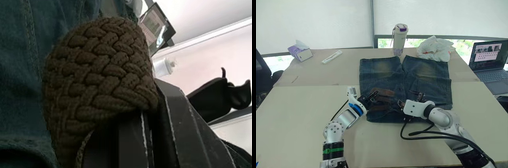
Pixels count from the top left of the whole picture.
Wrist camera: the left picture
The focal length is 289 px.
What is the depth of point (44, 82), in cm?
8.5
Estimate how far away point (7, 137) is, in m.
0.137
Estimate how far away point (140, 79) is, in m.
0.079
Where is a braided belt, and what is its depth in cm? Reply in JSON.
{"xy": [100, 80], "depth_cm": 7.4}
